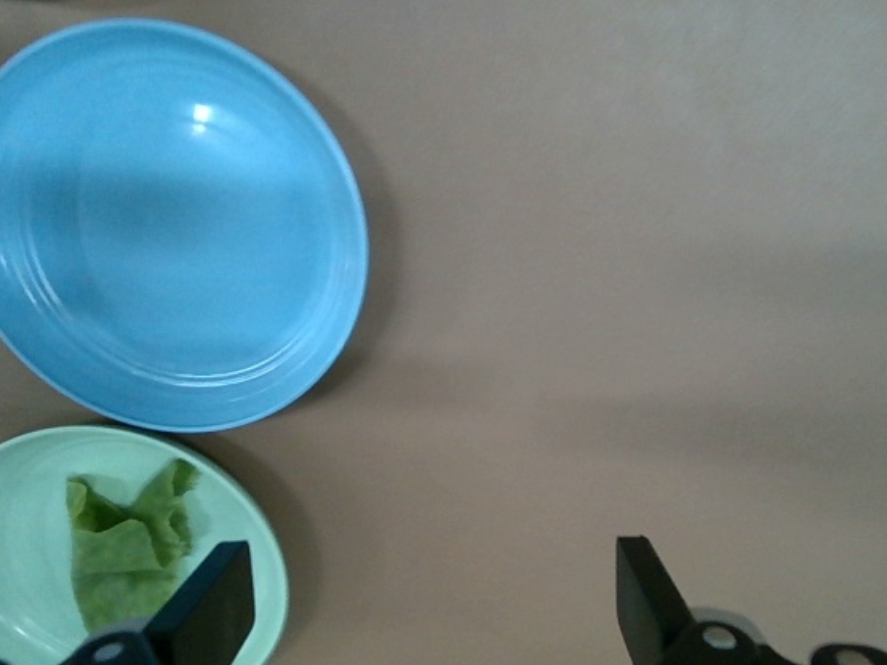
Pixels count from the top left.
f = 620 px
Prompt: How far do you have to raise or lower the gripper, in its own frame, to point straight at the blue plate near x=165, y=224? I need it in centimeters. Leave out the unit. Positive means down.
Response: -9.2

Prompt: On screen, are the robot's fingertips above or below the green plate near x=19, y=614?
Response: above

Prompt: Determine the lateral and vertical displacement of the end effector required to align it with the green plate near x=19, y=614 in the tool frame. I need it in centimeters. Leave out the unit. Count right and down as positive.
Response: (-26.6, 14.2)

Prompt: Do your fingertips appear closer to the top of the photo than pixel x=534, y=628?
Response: yes

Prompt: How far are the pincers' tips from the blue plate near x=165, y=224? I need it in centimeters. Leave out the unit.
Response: 23.8

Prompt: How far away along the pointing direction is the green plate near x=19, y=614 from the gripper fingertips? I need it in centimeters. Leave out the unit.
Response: 19.7

